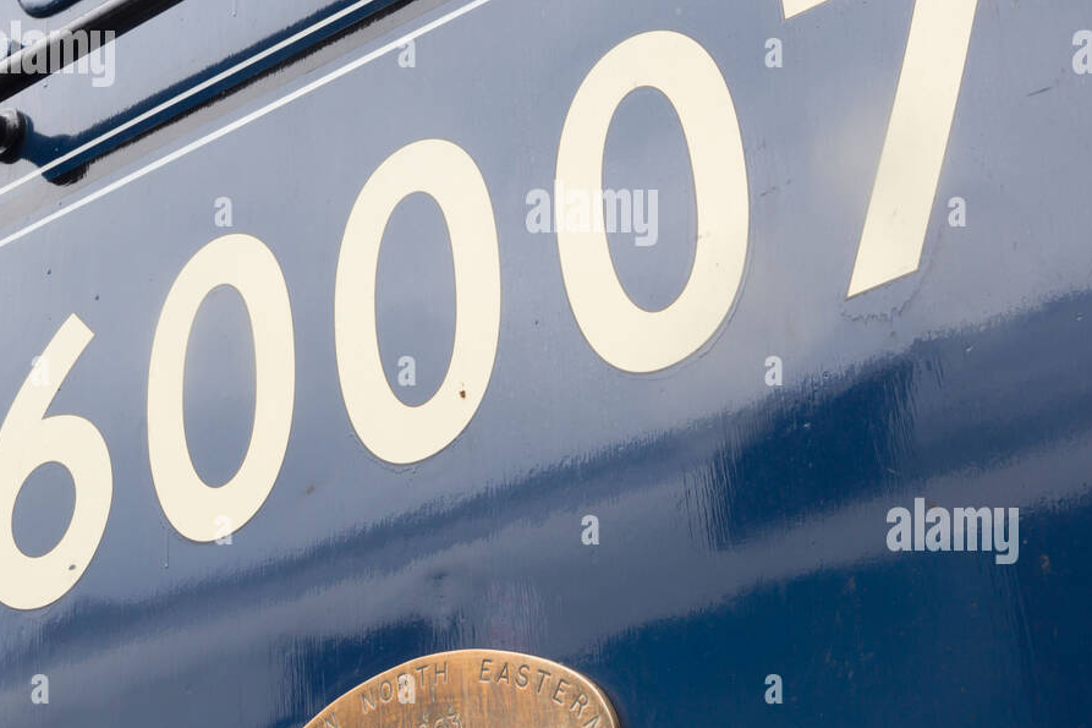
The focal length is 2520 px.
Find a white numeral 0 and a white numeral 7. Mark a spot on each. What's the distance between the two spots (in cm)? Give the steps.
White numeral 0: at (713, 203), depth ≈ 198.2 cm
White numeral 7: at (925, 59), depth ≈ 188.8 cm
Offset across the image ≈ 18.7 cm
Depth offset = 198.2 - 188.8 = 9.4 cm
Straight-line distance = √(offset across the image² + depth offset²) = √(18.7² + 9.4²) = 20.9 cm
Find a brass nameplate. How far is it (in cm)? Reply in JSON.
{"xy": [466, 706], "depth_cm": 201.2}
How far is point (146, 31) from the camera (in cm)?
253.2
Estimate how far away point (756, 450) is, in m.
1.903
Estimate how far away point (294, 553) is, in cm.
217.6
